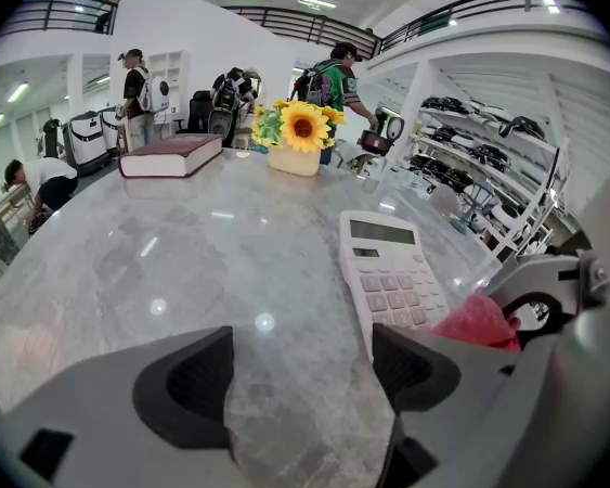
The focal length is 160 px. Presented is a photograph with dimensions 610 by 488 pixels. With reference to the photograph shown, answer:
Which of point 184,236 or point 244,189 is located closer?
point 184,236

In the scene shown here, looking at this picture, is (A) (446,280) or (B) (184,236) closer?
(B) (184,236)

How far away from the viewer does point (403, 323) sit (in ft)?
0.373

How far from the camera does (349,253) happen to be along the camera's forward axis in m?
0.150

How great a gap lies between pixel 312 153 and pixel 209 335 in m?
0.366

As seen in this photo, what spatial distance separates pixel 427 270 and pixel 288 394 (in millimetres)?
186

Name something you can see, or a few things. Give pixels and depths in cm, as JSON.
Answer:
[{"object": "sunflower pot", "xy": [298, 138], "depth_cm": 28.8}, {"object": "dark red book", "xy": [169, 154], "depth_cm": 21.0}]

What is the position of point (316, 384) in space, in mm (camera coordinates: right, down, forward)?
(8, 90, 86)

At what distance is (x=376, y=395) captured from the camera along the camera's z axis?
3.29 inches

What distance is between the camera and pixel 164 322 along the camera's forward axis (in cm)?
8.7

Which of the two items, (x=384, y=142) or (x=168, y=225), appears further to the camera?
(x=384, y=142)

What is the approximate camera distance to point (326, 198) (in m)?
0.295

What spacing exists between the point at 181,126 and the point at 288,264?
361.2 cm

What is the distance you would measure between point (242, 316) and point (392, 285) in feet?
0.426

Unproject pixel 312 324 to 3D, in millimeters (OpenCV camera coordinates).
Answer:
(6, 62, 117)

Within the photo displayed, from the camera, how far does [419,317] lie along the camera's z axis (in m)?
0.121

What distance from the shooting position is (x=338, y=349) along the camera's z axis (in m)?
0.106

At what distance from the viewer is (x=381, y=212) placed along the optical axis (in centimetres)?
32.1
